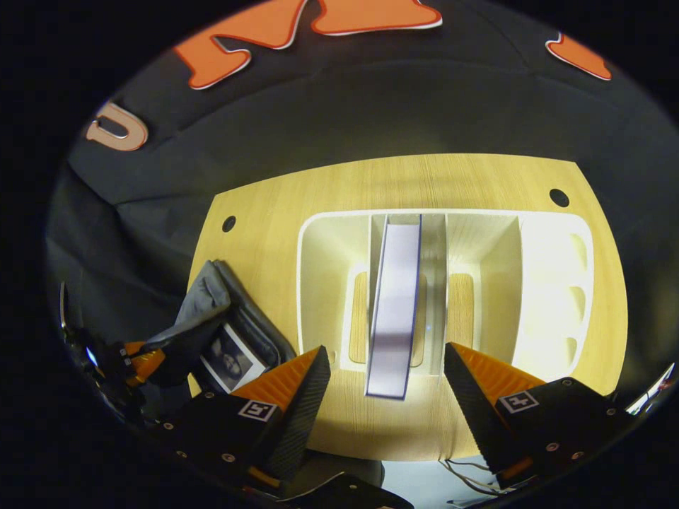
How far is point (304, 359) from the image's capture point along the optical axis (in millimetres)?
124

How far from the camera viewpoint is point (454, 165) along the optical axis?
16.51 inches

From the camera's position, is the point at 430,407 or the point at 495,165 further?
the point at 495,165

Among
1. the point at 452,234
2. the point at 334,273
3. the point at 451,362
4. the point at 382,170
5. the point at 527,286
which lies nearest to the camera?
the point at 451,362

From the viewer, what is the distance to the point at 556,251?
153 millimetres

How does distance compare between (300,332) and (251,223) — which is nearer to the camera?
(300,332)

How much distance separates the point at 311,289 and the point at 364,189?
0.301 metres

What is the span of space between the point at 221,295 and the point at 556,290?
0.562 meters

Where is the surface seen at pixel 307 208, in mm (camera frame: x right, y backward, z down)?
(-77, -519, -120)

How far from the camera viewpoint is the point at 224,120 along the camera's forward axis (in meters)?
0.315

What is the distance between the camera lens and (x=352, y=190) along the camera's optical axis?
49.0 centimetres

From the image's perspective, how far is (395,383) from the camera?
0.128 m

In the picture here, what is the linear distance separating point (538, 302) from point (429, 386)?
0.749ft

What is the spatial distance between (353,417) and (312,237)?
34.7 cm

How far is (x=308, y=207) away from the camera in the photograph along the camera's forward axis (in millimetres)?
518

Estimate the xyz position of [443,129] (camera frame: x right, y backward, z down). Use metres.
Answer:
(0.181, -0.328, -0.268)

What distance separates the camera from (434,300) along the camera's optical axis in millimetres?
325

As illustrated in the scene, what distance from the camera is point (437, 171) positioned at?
430 mm

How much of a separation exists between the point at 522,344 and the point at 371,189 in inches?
16.85

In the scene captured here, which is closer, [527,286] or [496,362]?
[496,362]

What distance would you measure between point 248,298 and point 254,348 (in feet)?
0.409

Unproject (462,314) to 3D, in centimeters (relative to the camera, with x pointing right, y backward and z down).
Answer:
(18.9, -30.6, 10.9)

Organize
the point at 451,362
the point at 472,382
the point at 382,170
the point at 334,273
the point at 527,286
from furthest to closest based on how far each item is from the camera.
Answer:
the point at 382,170
the point at 334,273
the point at 527,286
the point at 451,362
the point at 472,382
